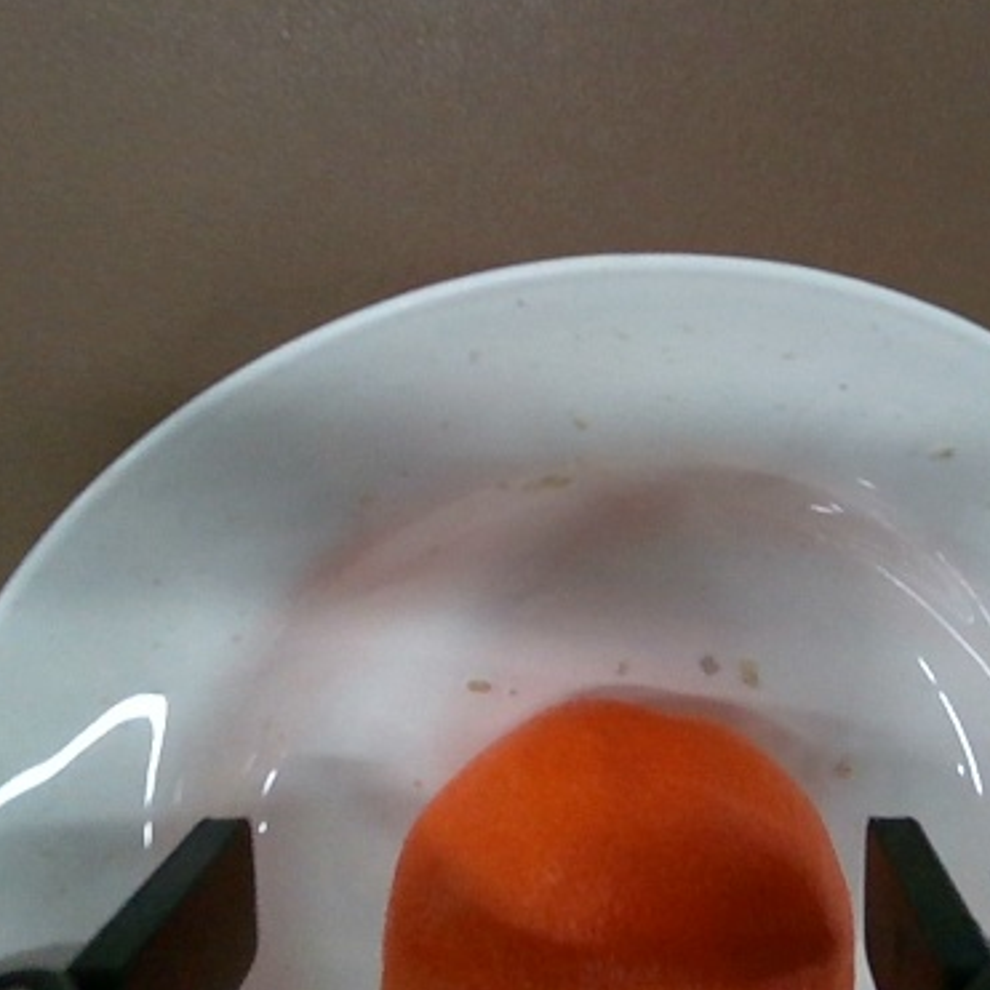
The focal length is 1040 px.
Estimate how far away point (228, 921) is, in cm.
14.1
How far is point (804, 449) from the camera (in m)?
0.163
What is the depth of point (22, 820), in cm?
15.8
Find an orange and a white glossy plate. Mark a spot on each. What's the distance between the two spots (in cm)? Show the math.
Orange: at (623, 897), depth ~ 14.1 cm
White glossy plate: at (775, 497), depth ~ 17.6 cm
Difference in the image plane ~ 5.9 cm
Depth difference = 17.6 - 14.1 = 3.5 cm
Straight-line distance = sqrt(difference in the image plane**2 + depth difference**2) = sqrt(5.9**2 + 3.5**2) = 6.9 cm
